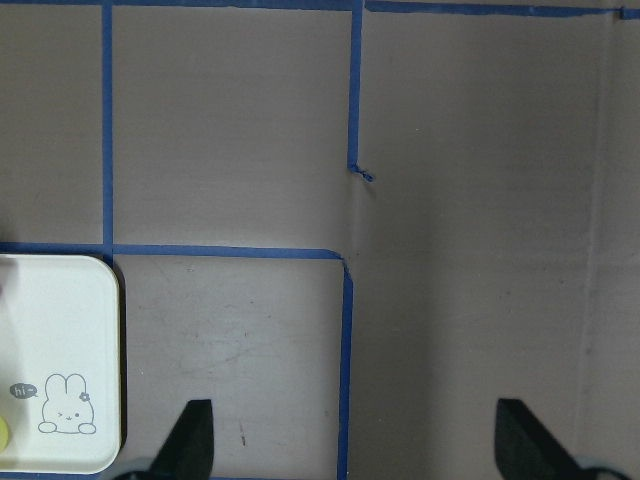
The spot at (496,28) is 0.0 inches above the tabletop.
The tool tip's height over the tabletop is 12.0 inches.
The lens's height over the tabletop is 18.1 inches.
